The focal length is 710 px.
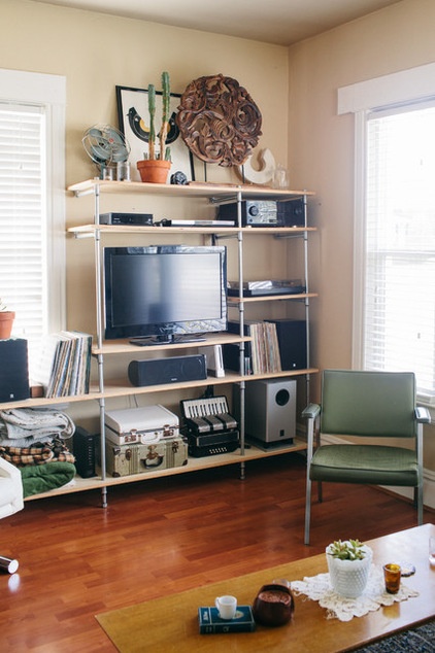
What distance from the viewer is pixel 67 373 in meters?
3.64

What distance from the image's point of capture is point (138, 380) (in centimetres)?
386

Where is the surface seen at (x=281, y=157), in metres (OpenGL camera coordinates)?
(0.42, 1.11, -4.65)

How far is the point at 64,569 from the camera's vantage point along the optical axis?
3.07 meters

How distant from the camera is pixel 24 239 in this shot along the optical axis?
3.86 meters

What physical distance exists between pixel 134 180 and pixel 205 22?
1.01 metres

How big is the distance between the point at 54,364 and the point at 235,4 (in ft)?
7.06

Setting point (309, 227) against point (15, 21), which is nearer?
point (15, 21)

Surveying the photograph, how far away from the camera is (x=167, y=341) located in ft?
13.0

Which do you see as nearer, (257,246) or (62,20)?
(62,20)

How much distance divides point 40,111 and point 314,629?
299 centimetres

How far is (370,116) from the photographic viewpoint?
3975mm

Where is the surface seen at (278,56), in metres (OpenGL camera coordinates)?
(0.40, 1.74, -4.58)

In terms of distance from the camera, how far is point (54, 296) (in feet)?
12.8

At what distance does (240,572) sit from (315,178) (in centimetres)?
248

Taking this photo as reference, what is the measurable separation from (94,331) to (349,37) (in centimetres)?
224

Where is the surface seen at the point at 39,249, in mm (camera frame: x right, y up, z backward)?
(-977, 422, -3904)

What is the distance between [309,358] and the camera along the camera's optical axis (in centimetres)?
456

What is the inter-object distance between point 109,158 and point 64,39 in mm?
674

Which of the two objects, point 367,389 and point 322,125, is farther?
point 322,125

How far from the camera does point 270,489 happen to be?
402cm
